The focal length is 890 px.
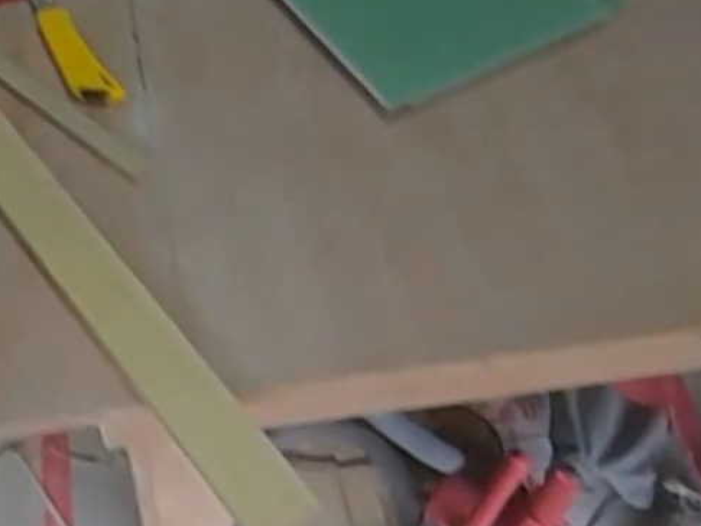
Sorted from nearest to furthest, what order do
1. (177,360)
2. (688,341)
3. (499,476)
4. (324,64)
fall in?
(177,360) < (688,341) < (324,64) < (499,476)

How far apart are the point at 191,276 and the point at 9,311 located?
0.473ft

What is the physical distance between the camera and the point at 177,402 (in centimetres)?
61.1

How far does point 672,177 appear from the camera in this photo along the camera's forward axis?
2.597 ft

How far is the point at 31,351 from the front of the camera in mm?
646

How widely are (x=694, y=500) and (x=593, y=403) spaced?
23.4 cm

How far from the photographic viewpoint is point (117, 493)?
53.81 inches

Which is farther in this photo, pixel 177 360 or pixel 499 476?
pixel 499 476

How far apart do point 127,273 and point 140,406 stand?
0.108 m

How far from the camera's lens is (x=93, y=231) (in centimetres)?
69.0

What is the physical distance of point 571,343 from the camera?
700 millimetres

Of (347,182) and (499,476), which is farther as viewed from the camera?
(499,476)

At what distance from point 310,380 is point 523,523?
0.683 metres

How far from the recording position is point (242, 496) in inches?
22.92

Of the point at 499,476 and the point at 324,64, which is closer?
the point at 324,64

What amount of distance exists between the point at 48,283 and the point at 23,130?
17.5 cm

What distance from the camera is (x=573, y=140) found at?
792mm

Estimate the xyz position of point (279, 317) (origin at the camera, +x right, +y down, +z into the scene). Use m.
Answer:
(-0.055, 0.042, 0.666)

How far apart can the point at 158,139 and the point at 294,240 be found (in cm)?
16.1

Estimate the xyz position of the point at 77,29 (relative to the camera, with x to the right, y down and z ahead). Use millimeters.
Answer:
(-257, -215, 835)

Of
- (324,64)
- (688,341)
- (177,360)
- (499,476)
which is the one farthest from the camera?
(499,476)

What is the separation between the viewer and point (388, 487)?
55.15 inches

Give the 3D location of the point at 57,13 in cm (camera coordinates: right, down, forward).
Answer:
(-27.6, -23.0, 83.3)
